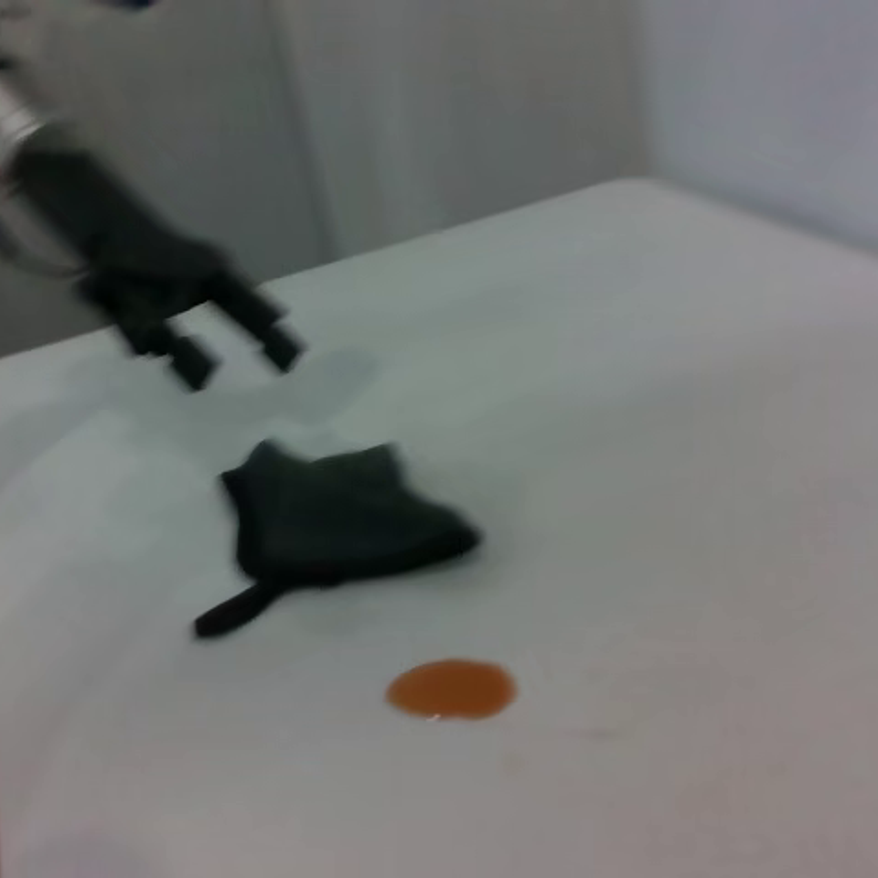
Work out how far the stain is from the camera's viewpoint. No need to be exact.
Answer: The camera is 0.43 m from the stain.
How long would the stain be if I held it up to a ruler? No need to be exact.
Answer: About 0.05 m, I think.
Tell me the distance between the rag at (344, 513) and the stain at (450, 686). No need to be exact.
Answer: It's about 0.12 m.
Tell me the distance from the viewpoint to the rag. No need to be exact.
Answer: About 0.52 m from the camera.
